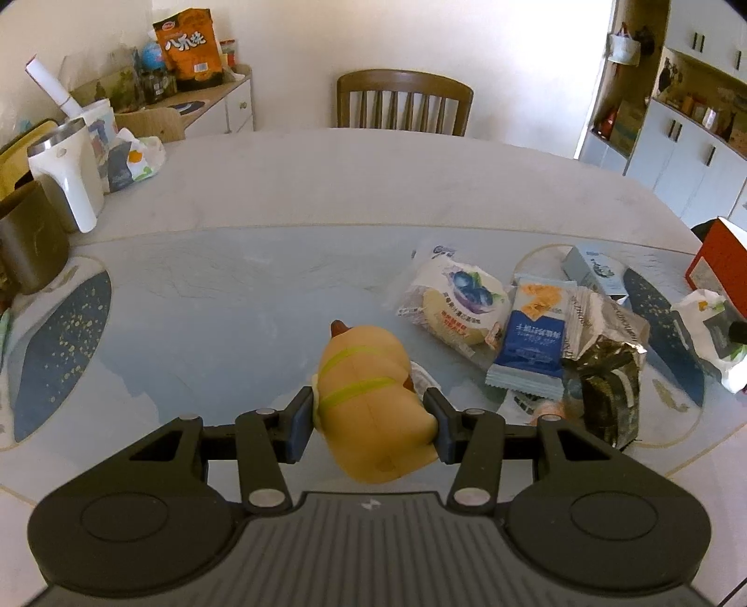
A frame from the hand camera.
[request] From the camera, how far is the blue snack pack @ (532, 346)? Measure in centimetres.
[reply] 21.1
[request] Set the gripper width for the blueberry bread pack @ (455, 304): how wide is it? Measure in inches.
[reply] 2.3
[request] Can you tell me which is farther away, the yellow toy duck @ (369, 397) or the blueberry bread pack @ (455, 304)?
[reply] blueberry bread pack
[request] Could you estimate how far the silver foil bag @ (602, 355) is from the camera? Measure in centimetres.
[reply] 20.1
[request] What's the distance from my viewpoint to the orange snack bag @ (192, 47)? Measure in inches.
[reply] 26.2
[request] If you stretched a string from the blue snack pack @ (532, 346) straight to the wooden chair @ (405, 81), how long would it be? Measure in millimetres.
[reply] 1086
